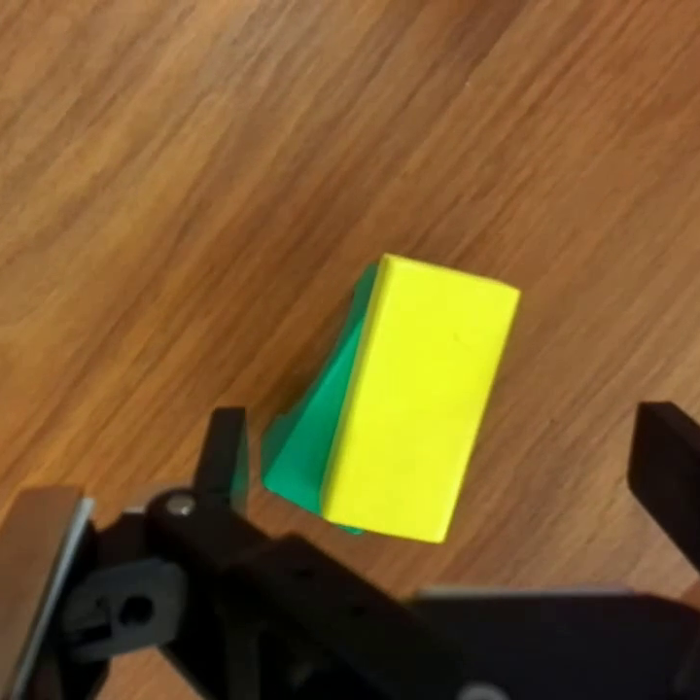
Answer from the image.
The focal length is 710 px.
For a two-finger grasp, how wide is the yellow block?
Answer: ~1.2 inches
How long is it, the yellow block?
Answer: ~2.4 inches
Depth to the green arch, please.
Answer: ~6.9 inches
